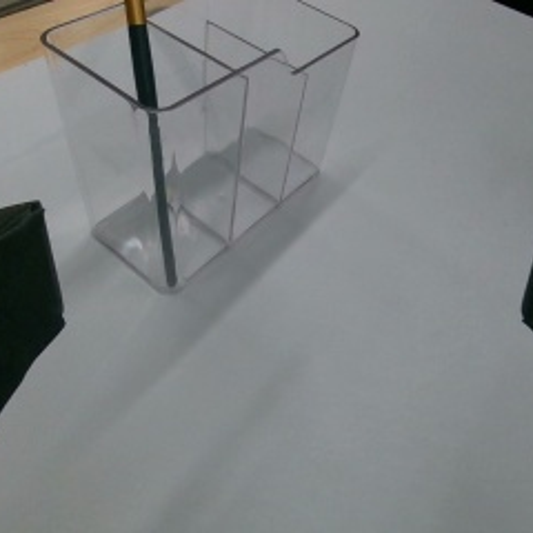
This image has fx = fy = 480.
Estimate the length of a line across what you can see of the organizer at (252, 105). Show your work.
True size ≈ 12.8 cm
Edge pixels: (76, 166), (338, 98)
Apparent size = √((338 - 76)² + (166 - 98)²) = 271 px
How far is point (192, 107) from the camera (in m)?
0.153
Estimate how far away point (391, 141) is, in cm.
31.6
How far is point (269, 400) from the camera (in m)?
0.201
